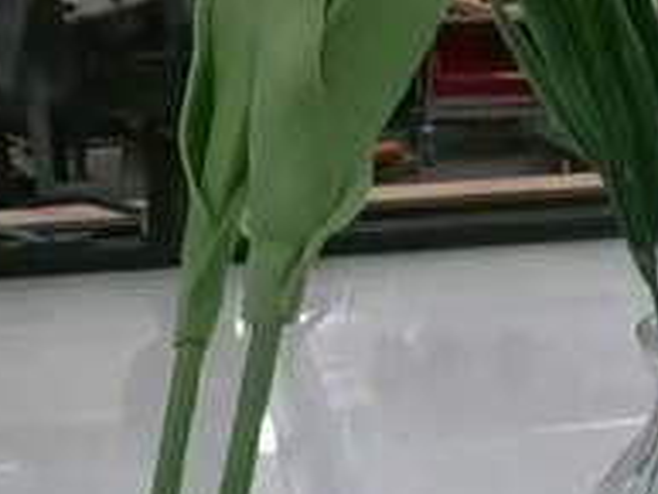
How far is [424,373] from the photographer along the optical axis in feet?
1.83

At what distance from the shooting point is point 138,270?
723mm

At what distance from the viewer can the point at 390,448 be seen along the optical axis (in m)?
0.48

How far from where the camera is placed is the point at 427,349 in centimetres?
58.9

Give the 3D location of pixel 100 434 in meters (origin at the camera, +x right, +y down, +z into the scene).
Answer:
(-0.106, 0.087, 0.496)

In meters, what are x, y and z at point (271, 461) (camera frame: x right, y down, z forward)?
(-0.026, 0.093, 0.470)

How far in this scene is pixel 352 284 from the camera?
2.252 feet

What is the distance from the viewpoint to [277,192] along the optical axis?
0.459ft

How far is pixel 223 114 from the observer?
16.0cm

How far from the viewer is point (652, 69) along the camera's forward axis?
0.917 feet

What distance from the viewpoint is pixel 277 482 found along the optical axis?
0.45 metres

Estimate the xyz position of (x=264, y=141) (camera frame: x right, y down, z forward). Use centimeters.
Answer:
(-0.9, -1.3, 14.0)
